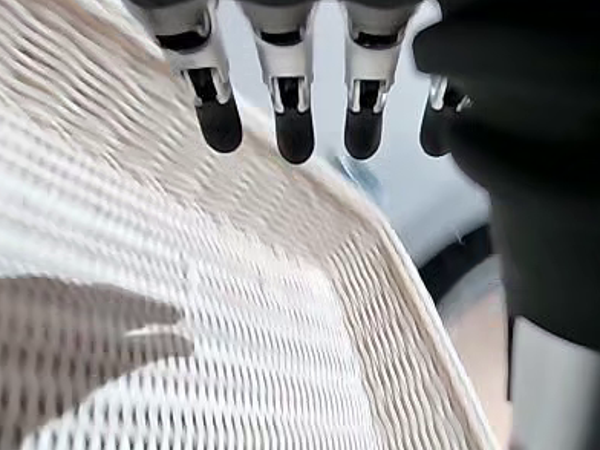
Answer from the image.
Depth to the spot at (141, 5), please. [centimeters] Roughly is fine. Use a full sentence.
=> The spot at (141, 5) has a depth from the camera of 9 cm.
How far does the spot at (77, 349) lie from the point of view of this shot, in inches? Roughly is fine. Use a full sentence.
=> The spot at (77, 349) sits 7 in from the camera.
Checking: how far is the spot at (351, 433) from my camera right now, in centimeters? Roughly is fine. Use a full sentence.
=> The camera is separated from the spot at (351, 433) by 26 cm.
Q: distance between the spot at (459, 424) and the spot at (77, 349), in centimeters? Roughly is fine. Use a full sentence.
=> The spot at (77, 349) lies at a distance from the spot at (459, 424) of about 21 cm.
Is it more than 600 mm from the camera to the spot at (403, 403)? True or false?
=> false
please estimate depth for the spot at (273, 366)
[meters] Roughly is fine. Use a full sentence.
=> The camera is separated from the spot at (273, 366) by 0.25 m.
